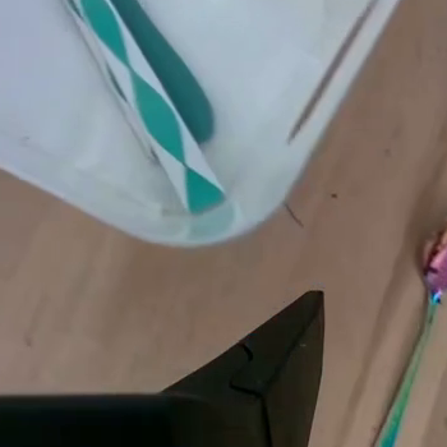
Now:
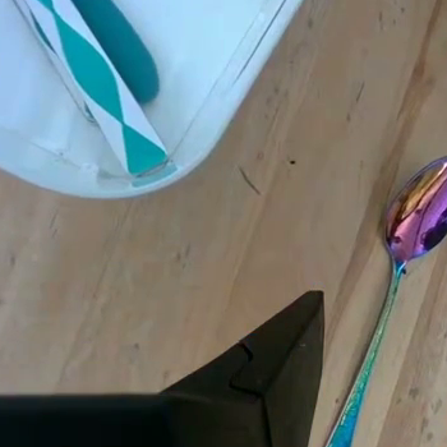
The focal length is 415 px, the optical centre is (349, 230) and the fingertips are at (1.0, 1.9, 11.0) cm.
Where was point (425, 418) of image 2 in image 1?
out of view
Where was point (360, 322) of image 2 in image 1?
[397, 353]
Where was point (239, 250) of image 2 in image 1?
[283, 281]
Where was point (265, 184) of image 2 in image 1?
[308, 217]
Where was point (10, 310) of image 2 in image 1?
[76, 338]
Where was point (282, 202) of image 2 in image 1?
[324, 234]
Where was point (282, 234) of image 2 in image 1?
[324, 265]
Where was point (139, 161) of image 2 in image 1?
[199, 200]
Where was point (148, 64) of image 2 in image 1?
[205, 106]
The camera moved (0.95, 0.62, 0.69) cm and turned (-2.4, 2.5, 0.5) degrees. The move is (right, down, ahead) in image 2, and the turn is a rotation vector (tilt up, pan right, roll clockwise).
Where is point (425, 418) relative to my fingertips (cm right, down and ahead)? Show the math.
Same point in image 1: out of view, so can't triangulate
Depth ≈ 21.3 cm
Right of the camera = (x − centre x) × depth ÷ focal length = (425 − 349) × 21.3 ÷ 415 = 3.9 cm
Down from the camera = (y − centre y) × depth ÷ focal length = (418 − 230) × 21.3 ÷ 415 = 9.6 cm
From the fingertips = (right, down, depth) − fingertips = (3.9, 9.6, 21.3) − (1.0, 1.9, 11.0) = (2.9, 7.7, 10.3) cm
Between the fingers? no
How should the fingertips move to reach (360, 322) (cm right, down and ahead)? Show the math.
Same point in image 1: (397, 353)
Lens distortion: small
Without the rotation = (397, 353) rotated by (2.4, -2.5, -0.5) degrees = (379, 334)
Shift in x = 379 − 360 = 19 px
Pixels from centre = 379 − 349 = 30 px
Depth = (focal length × move right − pixels from centre × move ahead) ÷ shift = (415 × 0.95 − 30 × 0.69) ÷ 19 = (394.25 − 20.7) ÷ 19 = 373.55 ÷ 19 = 19.7 cm
Right of the camera = (x − centre x) × depth ÷ focal length = (360 − 349) × 19.7 ÷ 415 = 0.5 cm
Down from the camera = (y − centre y) × depth ÷ focal length = (322 − 230) × 19.7 ÷ 415 = 4.4 cm
From the fingertips = (right, down, depth) − fingertips = (0.5, 4.4, 19.7) − (1.0, 1.9, 11.0) = (-0.5, 2.5, 8.7) cm
Between the fingers? no
